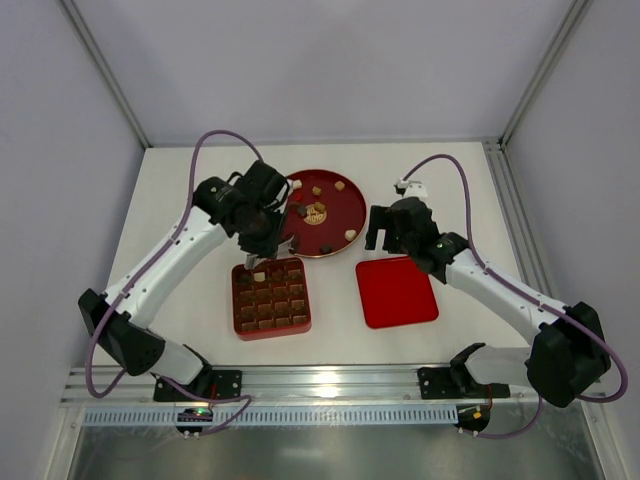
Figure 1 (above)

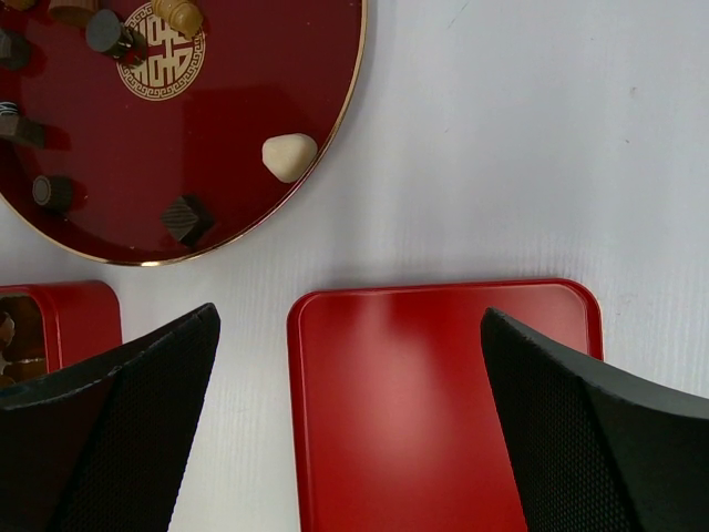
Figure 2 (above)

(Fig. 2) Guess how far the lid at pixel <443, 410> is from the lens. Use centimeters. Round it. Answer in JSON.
{"value_cm": 27}

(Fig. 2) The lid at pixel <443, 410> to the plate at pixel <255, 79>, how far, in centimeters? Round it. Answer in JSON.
{"value_cm": 24}

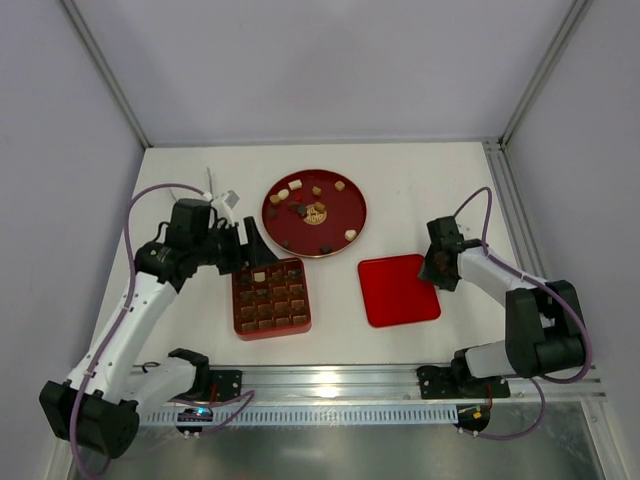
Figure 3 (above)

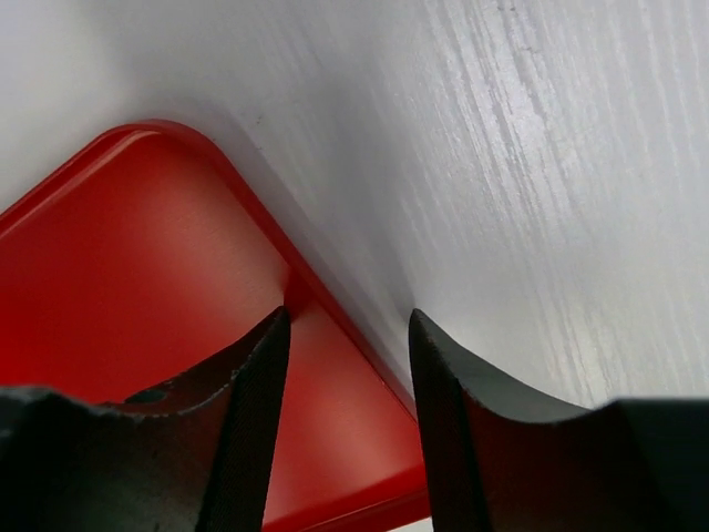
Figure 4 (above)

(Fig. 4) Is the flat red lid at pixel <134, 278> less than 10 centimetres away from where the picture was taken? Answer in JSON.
{"value": false}

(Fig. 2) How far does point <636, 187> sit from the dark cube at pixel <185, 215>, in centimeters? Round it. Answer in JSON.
{"value_cm": 27}

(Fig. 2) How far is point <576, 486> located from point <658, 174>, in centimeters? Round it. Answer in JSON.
{"value_cm": 22}

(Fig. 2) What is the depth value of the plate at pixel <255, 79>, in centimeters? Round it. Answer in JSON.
{"value_cm": 28}

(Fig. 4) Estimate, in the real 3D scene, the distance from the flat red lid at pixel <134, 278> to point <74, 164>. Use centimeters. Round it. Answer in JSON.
{"value_cm": 4}

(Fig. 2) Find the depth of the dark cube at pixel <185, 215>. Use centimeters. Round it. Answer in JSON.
{"value_cm": 28}

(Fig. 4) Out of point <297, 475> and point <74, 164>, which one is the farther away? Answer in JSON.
{"value": "point <297, 475>"}

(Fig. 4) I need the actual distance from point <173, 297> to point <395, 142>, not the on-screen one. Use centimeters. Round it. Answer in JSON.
{"value_cm": 9}

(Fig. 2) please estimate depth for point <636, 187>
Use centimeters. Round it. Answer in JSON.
{"value_cm": 24}

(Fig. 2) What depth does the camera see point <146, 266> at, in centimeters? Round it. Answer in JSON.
{"value_cm": 28}

